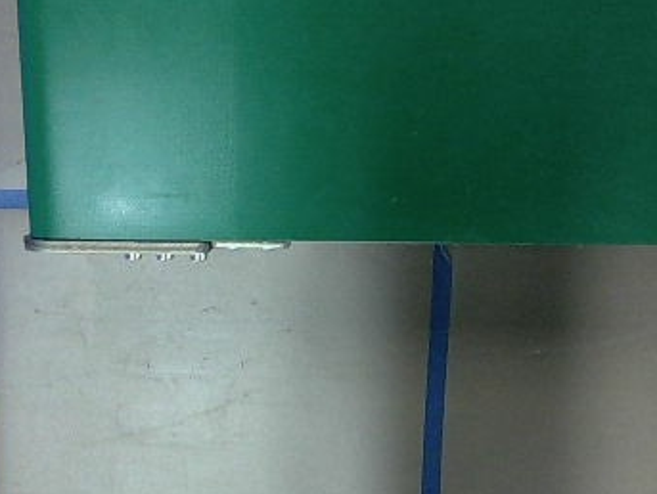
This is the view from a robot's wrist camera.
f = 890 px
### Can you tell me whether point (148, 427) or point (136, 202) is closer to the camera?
point (136, 202)

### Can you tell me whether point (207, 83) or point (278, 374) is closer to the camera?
point (207, 83)

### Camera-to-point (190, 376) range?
approx. 46.2 centimeters

